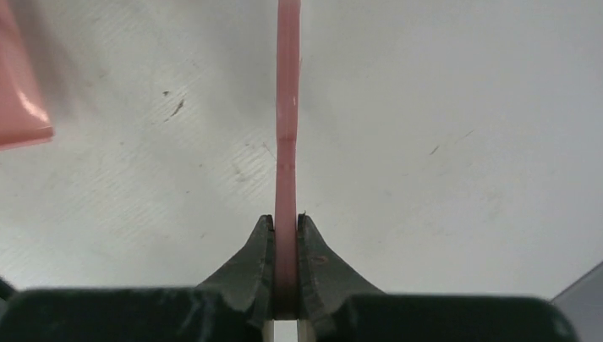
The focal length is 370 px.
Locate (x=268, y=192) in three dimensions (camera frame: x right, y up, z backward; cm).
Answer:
(-3.3, -2.2, -36.7)

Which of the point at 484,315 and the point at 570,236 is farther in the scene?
the point at 570,236

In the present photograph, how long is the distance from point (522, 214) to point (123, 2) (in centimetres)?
47.6

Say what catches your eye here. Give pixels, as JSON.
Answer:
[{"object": "pink hand brush", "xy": [287, 100]}]

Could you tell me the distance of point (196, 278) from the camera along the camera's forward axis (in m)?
0.374

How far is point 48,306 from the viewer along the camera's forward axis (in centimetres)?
3.2

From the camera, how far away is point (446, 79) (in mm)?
374

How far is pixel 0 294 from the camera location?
0.341 m

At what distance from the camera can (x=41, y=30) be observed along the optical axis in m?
0.289

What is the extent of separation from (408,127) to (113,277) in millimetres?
334

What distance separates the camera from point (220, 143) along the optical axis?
344 mm

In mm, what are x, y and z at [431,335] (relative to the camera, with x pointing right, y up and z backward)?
(12, -15, -32)

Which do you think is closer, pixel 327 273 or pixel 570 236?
pixel 327 273

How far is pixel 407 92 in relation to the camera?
0.369 m

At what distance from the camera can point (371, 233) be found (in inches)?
15.94

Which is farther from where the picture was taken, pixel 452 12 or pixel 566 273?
pixel 566 273

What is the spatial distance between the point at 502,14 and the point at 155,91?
1.117ft

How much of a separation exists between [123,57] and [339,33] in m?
0.191
